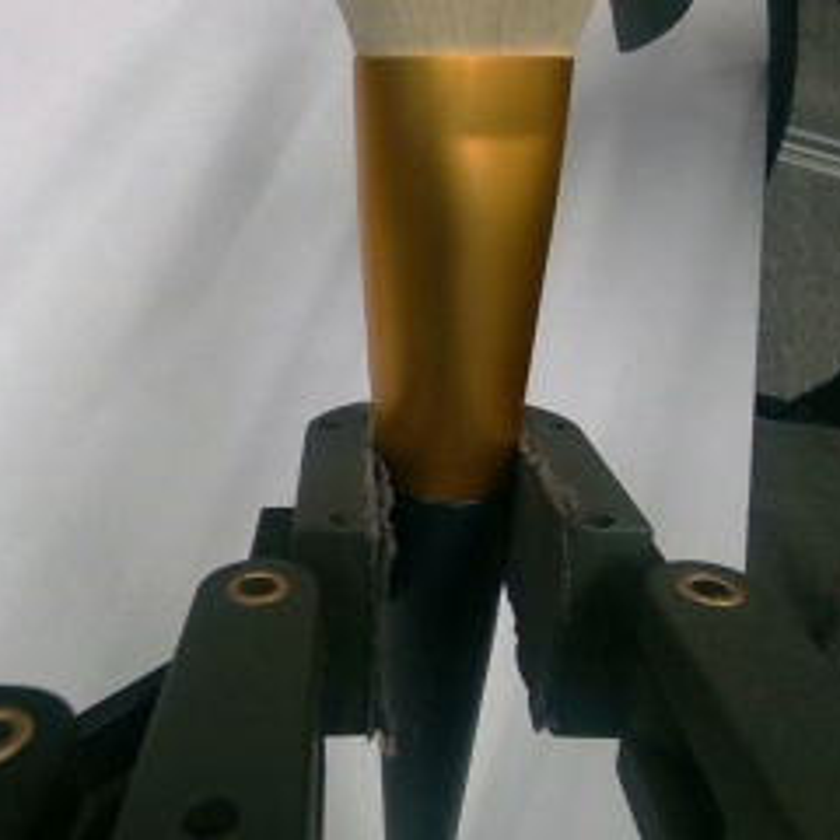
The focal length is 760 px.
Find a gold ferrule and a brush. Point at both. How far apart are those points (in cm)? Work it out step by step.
Gold ferrule: pixel (460, 113), depth ≈ 7.4 cm
Brush: pixel (460, 61), depth ≈ 7.2 cm
Gap in the image plane ≈ 0.4 cm
Depth gap = 7.4 − 7.2 = 0.2 cm
Distance = √(gap in the image plane² + depth gap²) = √(0.4² + 0.2²) = 0.4 cm
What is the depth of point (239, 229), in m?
0.255
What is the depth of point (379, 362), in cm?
9.1
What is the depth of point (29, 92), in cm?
27.8
